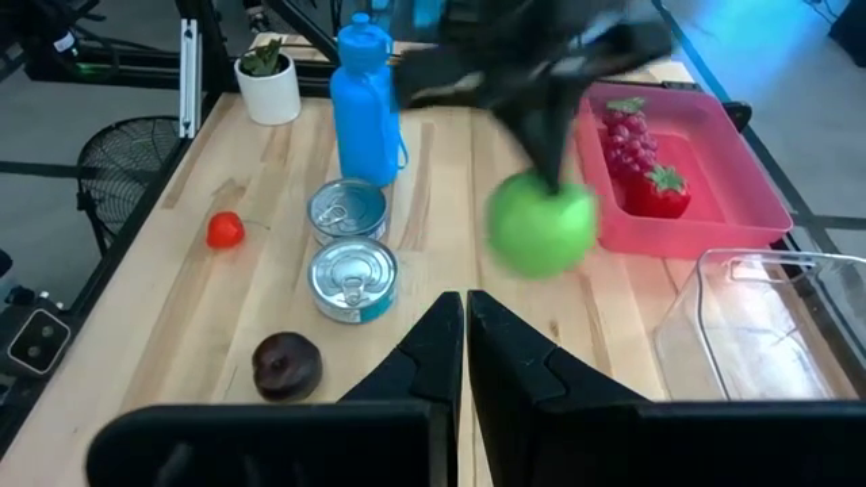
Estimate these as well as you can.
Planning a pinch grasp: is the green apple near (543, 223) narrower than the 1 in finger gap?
nope
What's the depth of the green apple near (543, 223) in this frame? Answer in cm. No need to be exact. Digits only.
29
